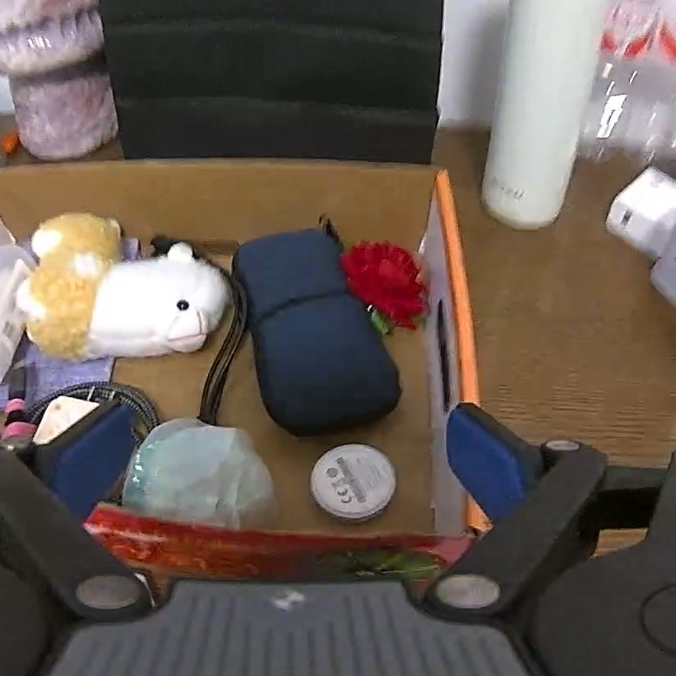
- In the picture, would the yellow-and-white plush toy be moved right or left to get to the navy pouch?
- Right
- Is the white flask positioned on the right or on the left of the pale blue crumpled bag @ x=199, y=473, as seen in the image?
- Right
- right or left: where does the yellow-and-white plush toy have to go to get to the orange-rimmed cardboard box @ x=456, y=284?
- Right
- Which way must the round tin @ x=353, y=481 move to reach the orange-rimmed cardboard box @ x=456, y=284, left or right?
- Right
